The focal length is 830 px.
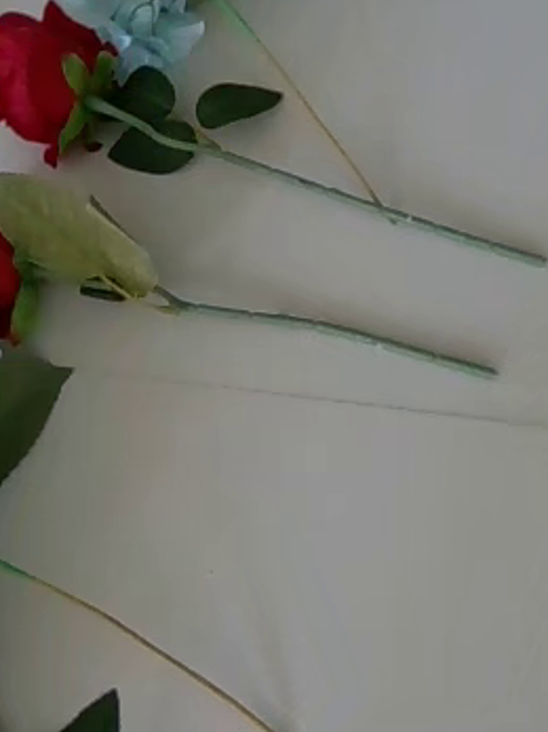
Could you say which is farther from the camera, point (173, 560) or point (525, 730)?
point (173, 560)

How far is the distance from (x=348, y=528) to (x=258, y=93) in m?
0.27

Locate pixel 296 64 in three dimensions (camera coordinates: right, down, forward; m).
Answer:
(0.014, -0.193, 0.513)

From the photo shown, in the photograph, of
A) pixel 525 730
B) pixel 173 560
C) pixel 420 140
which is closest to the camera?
pixel 525 730

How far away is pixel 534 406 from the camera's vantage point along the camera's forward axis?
39.8cm

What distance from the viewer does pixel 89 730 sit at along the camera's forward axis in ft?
1.23

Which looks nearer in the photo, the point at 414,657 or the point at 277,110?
the point at 414,657

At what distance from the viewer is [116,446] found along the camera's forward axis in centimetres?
42.8

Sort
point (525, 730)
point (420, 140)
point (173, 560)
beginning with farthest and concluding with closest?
point (420, 140) > point (173, 560) > point (525, 730)

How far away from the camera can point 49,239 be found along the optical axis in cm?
43.1

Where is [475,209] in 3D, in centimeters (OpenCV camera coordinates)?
(11.2, -8.7, 44.8)

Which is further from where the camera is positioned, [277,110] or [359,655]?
[277,110]

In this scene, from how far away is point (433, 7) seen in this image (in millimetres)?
514

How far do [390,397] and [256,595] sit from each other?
4.46 inches

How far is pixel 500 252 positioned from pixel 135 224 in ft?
0.68

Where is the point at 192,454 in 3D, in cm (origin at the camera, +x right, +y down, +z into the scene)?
(-3.9, 4.3, 42.0)

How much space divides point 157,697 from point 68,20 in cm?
37.2

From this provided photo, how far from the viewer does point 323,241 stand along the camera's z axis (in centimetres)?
45.6

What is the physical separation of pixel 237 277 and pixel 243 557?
0.494 feet

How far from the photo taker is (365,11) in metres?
0.52

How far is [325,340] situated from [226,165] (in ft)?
0.44

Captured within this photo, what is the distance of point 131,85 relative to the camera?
0.51 meters

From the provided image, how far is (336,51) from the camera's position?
20.16 inches
